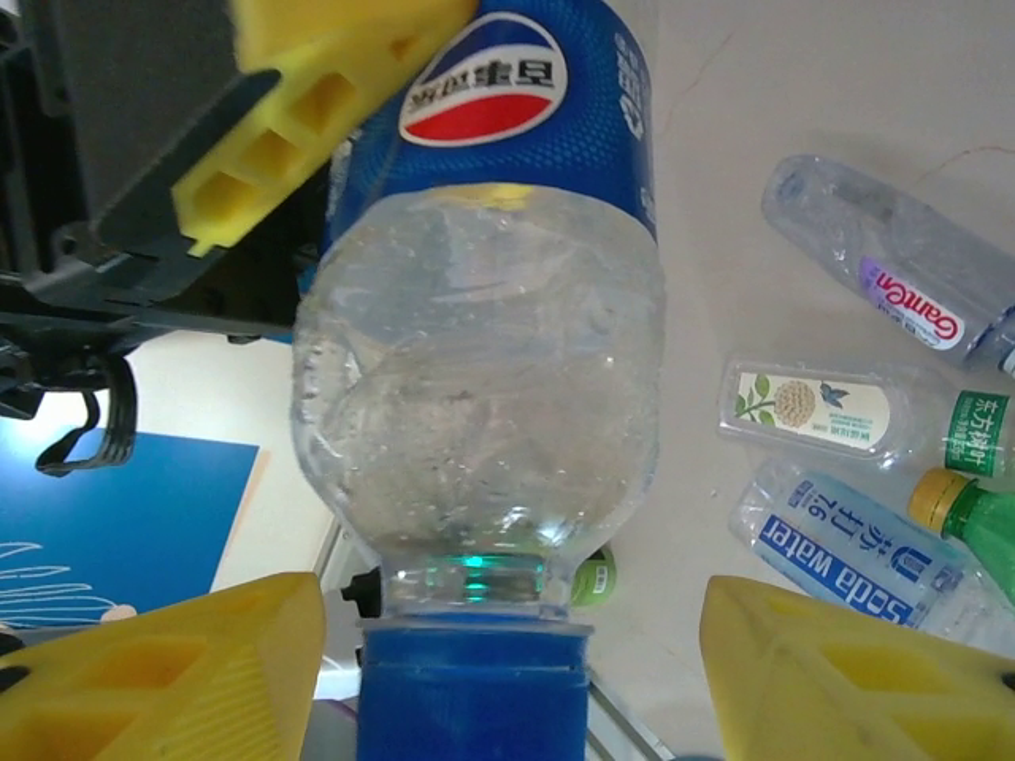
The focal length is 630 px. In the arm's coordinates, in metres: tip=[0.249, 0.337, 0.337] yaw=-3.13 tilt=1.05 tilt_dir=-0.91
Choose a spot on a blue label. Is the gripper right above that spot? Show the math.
Blue label: at (492, 162)
Where the gripper would land: (958, 584)
Error right in the picture ≈ 0.018 m (measured in the arm's xy plane; from this camera angle, the point appears left of the landing spot)
Error up in the picture ≈ 0.057 m
Picture right, in the arm's axes = (cos(yaw), sin(yaw)) = (cos(-3.13), sin(-3.13)) = (-1.000, -0.012)
Picture up, in the arm's axes = (-sin(yaw), cos(yaw)) = (0.012, -1.000)
Move = error right · picture right + error up · picture up = 0.018 · (-1.000, -0.012) + 0.057 · (0.012, -1.000) = (-0.017, -0.057) m
New position = tip + move = (0.249, 0.337) + (-0.017, -0.057) = (0.232, 0.280) m
Length of the move = √((-0.017)² + (-0.057)²) = 0.059 m
Lined up (within 0.02 m)? 0.059 ≥ 0.02, so no
